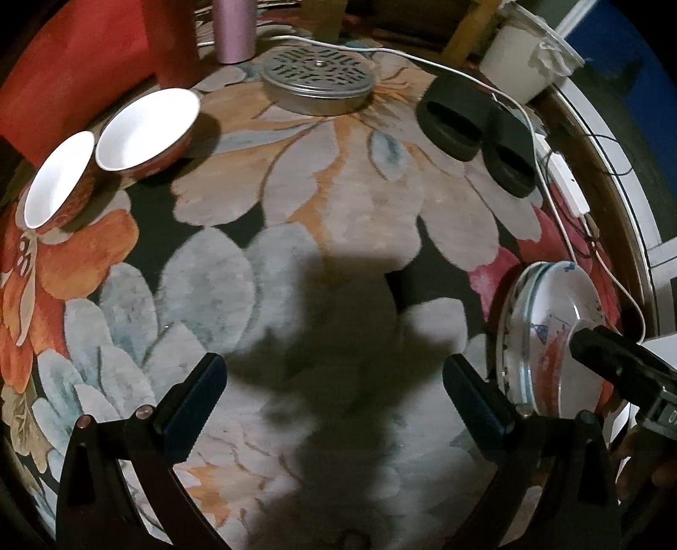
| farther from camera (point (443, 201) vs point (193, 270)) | Point (443, 201) |
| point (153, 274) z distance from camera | 6.9in |
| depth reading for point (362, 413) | 7.1in |
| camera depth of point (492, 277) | 9.4in |
